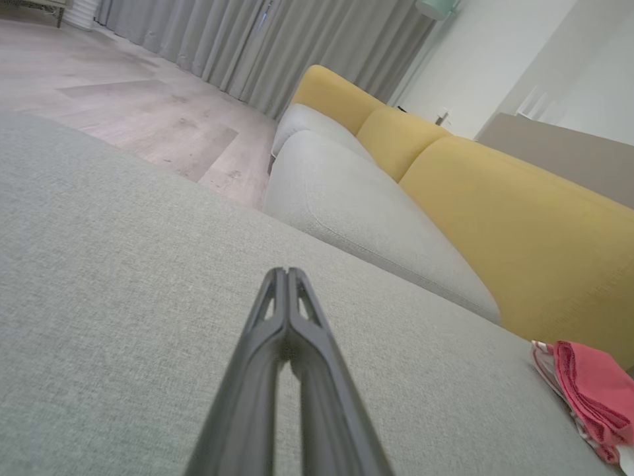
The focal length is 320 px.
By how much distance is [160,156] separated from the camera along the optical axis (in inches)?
50.26

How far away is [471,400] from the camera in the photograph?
29.3 cm

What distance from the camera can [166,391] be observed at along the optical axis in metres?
0.15

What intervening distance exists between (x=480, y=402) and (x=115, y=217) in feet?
1.17

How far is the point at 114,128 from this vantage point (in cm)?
125.5

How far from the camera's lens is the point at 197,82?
301.1 cm

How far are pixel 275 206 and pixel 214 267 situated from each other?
57.1 cm

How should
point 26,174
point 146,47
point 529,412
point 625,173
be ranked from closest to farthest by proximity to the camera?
point 26,174 < point 529,412 < point 625,173 < point 146,47

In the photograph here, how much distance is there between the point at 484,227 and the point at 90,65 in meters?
2.20

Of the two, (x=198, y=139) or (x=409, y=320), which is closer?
(x=409, y=320)

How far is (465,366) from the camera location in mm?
337

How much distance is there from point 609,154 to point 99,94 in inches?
82.00

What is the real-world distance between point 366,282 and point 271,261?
135mm

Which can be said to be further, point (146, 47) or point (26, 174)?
point (146, 47)

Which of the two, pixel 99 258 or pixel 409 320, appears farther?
pixel 409 320

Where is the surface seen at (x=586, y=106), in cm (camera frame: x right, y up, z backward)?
(128.5, 62.9, -164.0)

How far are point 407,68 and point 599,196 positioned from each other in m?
3.08

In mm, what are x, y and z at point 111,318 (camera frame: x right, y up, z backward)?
(-116, -45, -169)

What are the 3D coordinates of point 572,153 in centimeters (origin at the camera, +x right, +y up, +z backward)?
(94.5, 31.2, -127.7)

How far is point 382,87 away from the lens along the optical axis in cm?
351.3

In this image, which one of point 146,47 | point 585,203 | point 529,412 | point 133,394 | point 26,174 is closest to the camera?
point 133,394

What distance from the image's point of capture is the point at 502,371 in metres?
0.38

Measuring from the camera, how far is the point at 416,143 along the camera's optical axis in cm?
174.0
